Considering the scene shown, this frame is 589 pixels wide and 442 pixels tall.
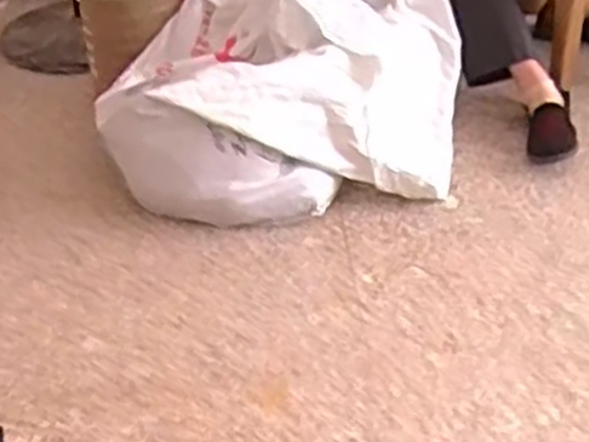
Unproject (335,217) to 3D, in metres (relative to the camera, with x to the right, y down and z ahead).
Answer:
(0.066, -0.006, 1.490)

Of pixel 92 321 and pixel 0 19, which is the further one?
pixel 0 19

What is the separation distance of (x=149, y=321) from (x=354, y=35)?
0.554 m

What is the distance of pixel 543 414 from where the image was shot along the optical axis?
45.19 inches

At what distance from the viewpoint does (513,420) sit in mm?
1143

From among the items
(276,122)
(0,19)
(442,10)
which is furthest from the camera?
(0,19)

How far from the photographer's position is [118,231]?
1462 millimetres

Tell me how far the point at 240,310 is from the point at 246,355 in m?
0.090

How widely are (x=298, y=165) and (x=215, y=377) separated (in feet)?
1.317

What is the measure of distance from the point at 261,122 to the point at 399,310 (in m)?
0.351

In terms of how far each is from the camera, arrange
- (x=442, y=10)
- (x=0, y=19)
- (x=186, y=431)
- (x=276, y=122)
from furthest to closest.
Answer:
(x=0, y=19) → (x=442, y=10) → (x=276, y=122) → (x=186, y=431)

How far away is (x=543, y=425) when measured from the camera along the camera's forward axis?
44.69 inches

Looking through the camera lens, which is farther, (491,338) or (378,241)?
(378,241)

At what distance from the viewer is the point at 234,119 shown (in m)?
1.362

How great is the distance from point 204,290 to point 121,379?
21.1 cm

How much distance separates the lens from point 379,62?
4.796 feet

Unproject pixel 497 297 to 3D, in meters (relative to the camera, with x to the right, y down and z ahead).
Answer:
(0.292, 0.110, 1.322)

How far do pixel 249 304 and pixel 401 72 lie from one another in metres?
0.472

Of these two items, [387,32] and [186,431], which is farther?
[387,32]

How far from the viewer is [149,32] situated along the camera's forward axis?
1679mm

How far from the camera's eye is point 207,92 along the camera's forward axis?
4.427 feet

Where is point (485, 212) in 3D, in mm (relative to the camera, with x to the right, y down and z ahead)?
(311, -14, 1497)

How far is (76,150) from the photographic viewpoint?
5.542 feet
